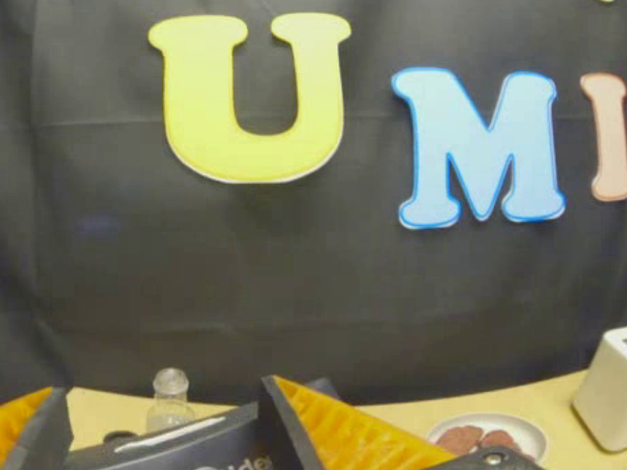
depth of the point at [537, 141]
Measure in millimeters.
786 millimeters
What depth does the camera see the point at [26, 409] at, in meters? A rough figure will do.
0.12 meters
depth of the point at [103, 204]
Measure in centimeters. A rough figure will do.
67 centimeters
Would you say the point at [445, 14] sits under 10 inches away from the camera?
Nope
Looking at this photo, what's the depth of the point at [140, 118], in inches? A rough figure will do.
26 inches
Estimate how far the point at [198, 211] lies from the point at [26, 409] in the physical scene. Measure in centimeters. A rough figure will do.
61 centimeters
